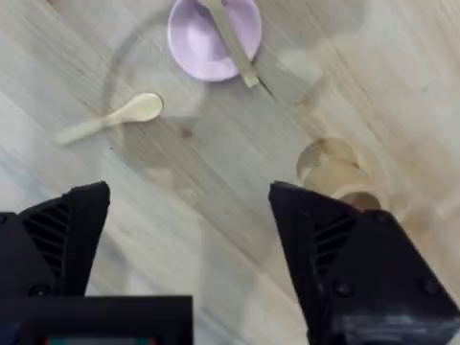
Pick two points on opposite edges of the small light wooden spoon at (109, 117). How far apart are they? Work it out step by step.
Actual span ≈ 10.4 cm
Opposite edges: (61, 131), (162, 102)
Span in the image = √((162 - 61)² + (131 - 102)²) = 105 px
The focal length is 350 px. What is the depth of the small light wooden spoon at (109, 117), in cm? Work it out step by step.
Distance from the camera = focal length · actual span / span in the image = 350 · 10.4 / 105 = 34.7 cm
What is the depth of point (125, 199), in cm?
37.0
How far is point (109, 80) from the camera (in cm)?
32.3
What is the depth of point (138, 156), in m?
0.351
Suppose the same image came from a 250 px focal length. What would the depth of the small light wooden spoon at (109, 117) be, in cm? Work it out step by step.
Distance from the camera = focal length · actual span / span in the image = 250 · 10.4 / 105 = 24.8 cm
